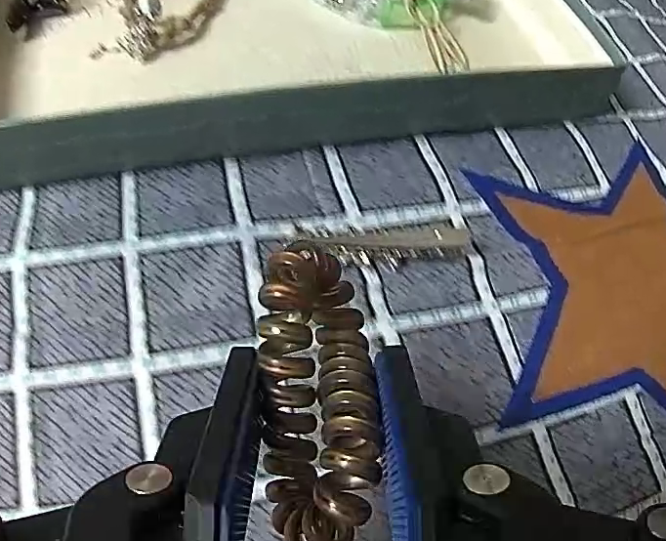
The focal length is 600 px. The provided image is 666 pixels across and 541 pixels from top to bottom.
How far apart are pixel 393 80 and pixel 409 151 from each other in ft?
0.122

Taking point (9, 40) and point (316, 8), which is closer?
point (9, 40)

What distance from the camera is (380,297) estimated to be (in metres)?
0.199

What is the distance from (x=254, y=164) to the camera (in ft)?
0.734

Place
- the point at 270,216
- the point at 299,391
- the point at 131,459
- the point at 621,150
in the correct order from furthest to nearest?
the point at 621,150 > the point at 270,216 > the point at 131,459 > the point at 299,391

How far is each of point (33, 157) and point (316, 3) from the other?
0.164 meters

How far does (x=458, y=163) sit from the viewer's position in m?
0.236

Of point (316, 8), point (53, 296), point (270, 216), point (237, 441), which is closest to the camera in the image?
point (237, 441)

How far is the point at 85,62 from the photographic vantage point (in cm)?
23.8

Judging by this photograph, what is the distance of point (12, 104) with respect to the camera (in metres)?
0.220

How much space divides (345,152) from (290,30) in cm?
7.8

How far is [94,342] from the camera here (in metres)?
0.176

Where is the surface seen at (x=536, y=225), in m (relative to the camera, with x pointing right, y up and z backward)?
(0.079, 0.017, -0.225)

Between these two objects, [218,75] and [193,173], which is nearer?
[193,173]

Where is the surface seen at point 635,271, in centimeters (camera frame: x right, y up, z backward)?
(12.0, -0.3, -21.9)

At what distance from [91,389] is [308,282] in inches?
3.49

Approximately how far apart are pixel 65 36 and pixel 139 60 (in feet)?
0.143

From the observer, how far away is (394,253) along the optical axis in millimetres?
206

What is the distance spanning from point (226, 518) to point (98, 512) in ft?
0.057

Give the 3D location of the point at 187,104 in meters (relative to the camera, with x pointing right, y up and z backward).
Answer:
(-0.049, 0.055, -0.191)

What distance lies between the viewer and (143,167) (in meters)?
0.212

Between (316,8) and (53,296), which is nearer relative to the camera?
(53,296)

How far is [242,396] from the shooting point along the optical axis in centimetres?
10.3
